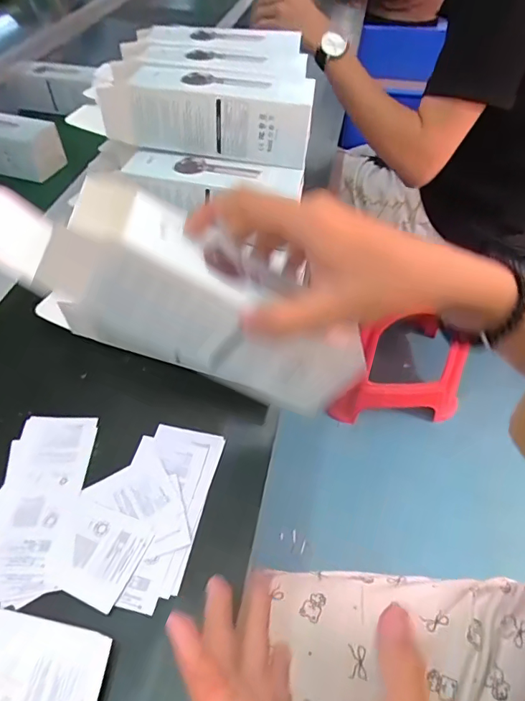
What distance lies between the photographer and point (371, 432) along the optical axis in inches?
51.23

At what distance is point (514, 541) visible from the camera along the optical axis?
1224 mm

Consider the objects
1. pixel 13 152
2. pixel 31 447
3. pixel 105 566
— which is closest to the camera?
pixel 105 566

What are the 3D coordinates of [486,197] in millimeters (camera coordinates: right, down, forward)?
(365, -248, 755)

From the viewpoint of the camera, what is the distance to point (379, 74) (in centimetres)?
148.0

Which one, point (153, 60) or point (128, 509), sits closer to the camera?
point (128, 509)

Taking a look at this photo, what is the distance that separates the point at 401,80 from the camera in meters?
1.465

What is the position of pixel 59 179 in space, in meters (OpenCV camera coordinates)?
(-0.280, -0.236, 0.641)

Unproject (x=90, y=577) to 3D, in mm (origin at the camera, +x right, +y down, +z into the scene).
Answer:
(-114, 150, 307)

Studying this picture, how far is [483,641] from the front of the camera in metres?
0.402

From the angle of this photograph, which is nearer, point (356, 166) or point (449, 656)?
point (449, 656)

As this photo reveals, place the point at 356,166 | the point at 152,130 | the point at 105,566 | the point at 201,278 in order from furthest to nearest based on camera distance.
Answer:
the point at 356,166, the point at 152,130, the point at 105,566, the point at 201,278

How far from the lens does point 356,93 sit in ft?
2.207

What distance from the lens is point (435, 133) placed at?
0.666 m

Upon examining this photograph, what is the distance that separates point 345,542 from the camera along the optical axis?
4.424 ft

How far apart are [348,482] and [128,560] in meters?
1.131

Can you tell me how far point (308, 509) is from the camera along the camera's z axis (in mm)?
1387

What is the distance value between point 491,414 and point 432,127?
0.812m

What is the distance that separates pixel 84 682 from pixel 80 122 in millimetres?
449

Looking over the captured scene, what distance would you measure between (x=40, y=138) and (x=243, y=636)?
0.639m

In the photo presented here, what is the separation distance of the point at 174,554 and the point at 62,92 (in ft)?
2.491

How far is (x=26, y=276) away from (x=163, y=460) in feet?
0.584

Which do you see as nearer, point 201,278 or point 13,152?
point 201,278
